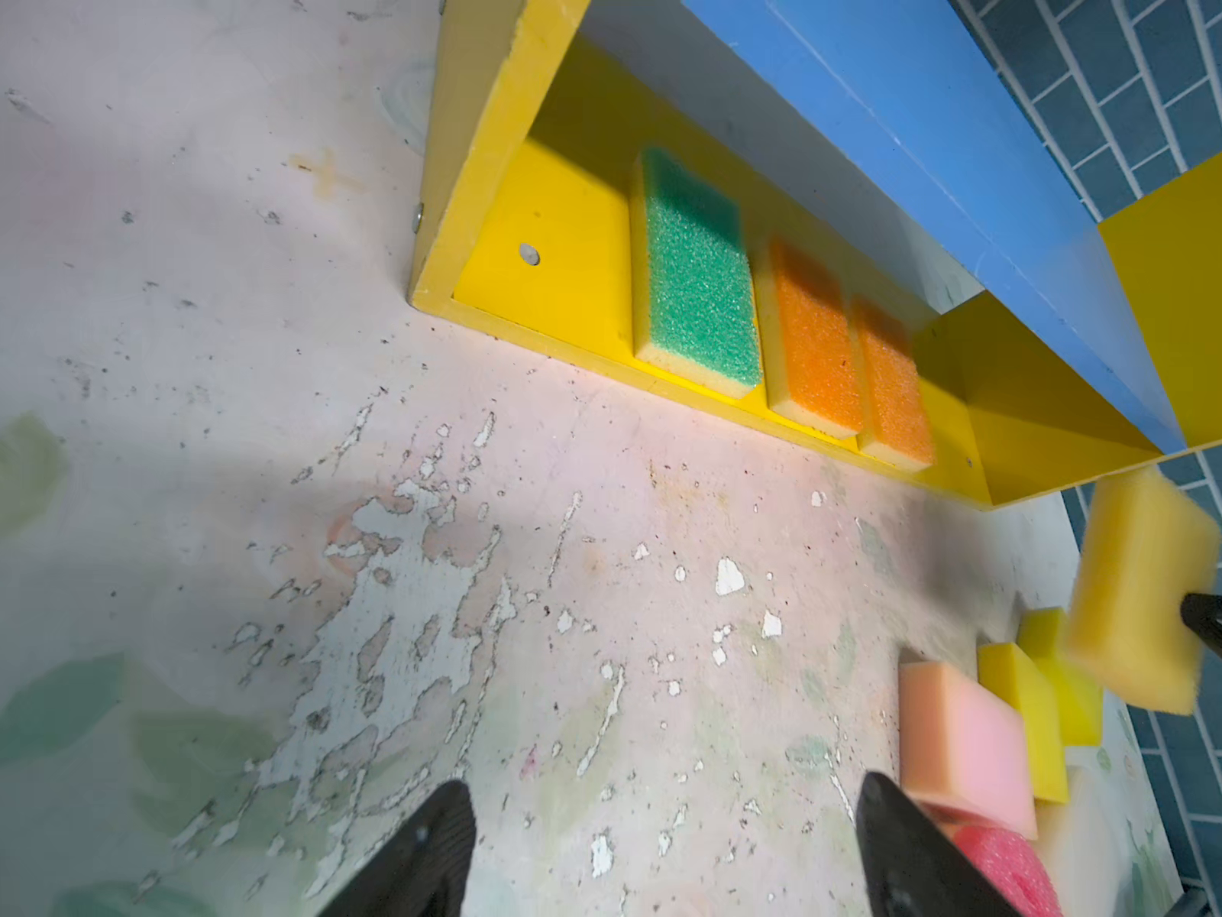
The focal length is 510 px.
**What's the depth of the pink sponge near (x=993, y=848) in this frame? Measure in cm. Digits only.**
27.5

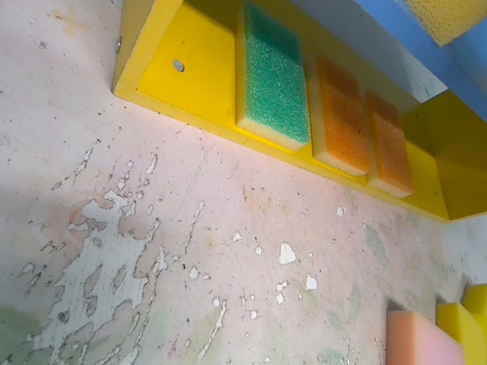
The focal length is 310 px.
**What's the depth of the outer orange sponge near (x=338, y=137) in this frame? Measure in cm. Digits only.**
30.6

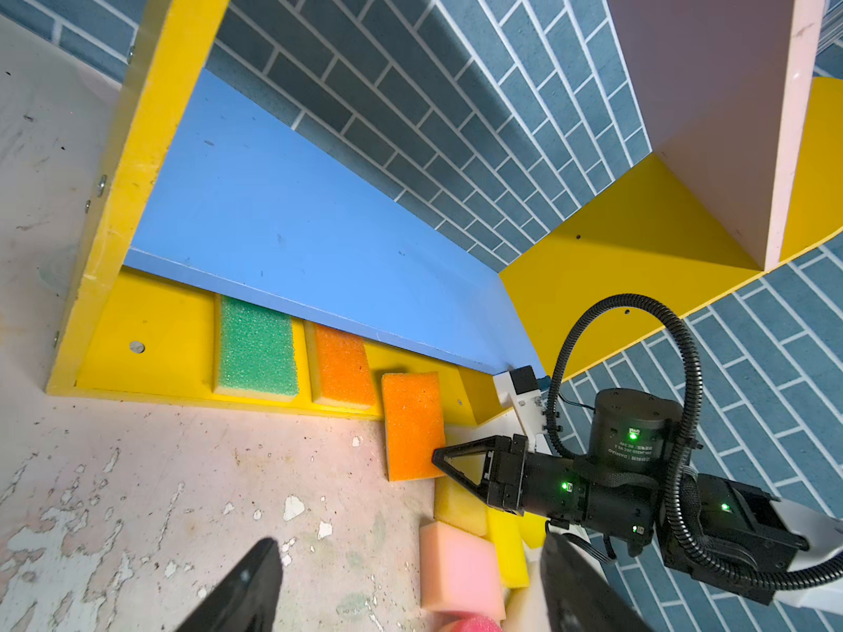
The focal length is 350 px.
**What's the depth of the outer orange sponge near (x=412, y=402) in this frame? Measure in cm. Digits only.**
40.9

